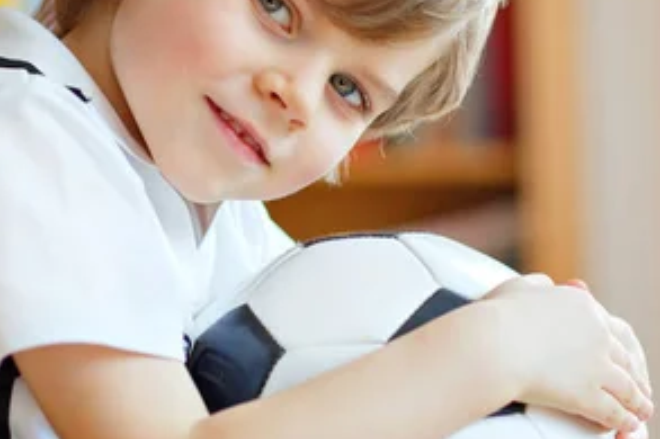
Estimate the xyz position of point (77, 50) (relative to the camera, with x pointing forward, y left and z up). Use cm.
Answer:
(235, 18, 12)

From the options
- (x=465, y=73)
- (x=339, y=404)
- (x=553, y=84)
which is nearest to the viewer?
(x=339, y=404)

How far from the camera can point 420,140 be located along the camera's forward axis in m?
5.13

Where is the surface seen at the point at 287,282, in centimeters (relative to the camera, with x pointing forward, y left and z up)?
(217, 3, -4)

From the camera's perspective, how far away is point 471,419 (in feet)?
6.56

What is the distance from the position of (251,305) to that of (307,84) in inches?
6.4

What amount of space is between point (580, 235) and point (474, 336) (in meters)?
3.26

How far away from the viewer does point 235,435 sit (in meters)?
1.92

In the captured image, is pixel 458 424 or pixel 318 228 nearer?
pixel 458 424

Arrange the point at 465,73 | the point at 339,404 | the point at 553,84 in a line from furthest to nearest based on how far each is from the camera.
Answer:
the point at 553,84
the point at 465,73
the point at 339,404

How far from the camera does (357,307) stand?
2.11m

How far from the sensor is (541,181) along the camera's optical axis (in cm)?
495

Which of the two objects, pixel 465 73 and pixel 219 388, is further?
pixel 465 73

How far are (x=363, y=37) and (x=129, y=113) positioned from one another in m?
0.22

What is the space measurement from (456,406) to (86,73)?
0.41m

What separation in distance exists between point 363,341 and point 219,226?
18.8 inches

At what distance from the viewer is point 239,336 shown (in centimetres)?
213

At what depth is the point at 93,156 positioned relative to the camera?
2008mm

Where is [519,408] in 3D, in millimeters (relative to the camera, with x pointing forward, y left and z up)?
(2058, -115, -115)

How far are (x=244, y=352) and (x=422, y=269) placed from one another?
0.45 ft

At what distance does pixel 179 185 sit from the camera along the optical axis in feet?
7.32

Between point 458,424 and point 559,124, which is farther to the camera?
point 559,124

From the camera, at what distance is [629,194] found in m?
5.75
